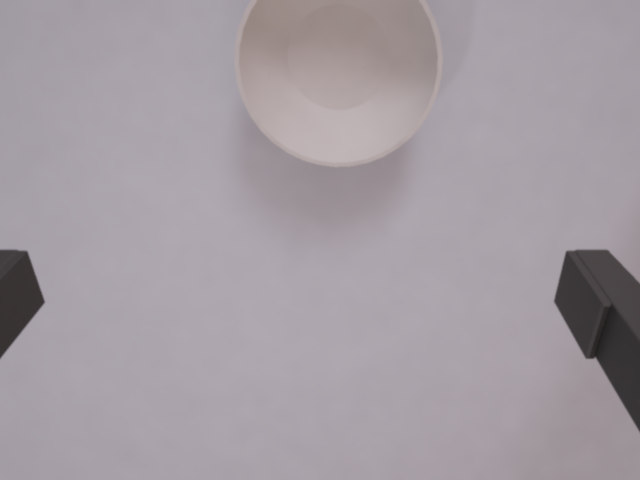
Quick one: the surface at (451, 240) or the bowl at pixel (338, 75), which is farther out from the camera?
The surface at (451, 240)

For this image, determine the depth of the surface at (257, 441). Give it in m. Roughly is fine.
0.56m

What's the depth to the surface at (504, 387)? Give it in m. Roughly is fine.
0.52m

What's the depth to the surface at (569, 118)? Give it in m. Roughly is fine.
0.39m

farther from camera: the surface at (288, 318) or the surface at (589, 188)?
The surface at (288, 318)

